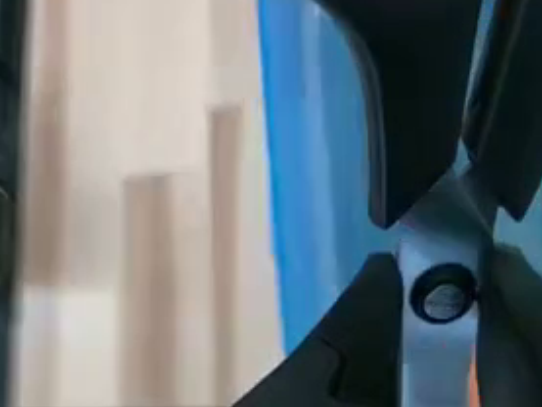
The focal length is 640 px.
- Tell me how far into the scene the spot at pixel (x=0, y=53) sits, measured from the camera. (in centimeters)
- I'd say 33.2 centimeters.
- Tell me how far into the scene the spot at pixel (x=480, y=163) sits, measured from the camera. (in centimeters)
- I'd say 9.1 centimeters.
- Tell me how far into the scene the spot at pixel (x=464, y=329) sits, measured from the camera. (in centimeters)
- I'd say 9.2 centimeters.
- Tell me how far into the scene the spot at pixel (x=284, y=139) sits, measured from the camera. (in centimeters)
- I'd say 26.2 centimeters.
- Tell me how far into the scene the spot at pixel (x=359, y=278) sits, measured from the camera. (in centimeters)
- I'd say 9.3 centimeters.
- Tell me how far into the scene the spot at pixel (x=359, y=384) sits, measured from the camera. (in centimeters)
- I'd say 6.4 centimeters.
